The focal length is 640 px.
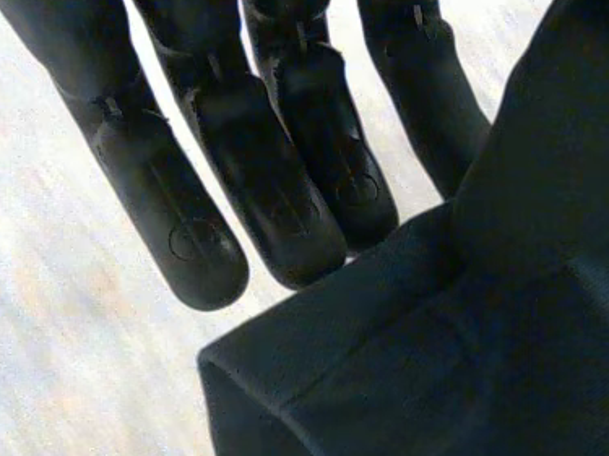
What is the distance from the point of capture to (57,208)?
598 mm

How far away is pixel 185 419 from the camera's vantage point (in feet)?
1.821

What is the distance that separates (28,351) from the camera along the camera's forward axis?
563 millimetres

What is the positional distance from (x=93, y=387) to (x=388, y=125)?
14.55 inches

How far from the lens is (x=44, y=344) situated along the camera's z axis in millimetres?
566

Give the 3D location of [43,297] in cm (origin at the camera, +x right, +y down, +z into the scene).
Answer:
(-22.5, 6.2, 57.6)

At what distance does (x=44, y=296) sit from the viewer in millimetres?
577

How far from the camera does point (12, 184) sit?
23.68 inches

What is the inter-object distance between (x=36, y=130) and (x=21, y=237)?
0.100 m

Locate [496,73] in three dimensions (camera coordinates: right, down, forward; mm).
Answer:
(201, -161, 668)

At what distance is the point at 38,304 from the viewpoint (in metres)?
0.575

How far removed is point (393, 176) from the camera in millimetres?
637

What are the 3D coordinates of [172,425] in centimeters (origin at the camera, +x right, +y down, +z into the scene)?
(-11.3, 17.2, 55.3)

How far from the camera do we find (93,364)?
563 mm

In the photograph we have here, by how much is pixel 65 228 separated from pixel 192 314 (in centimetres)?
13.5
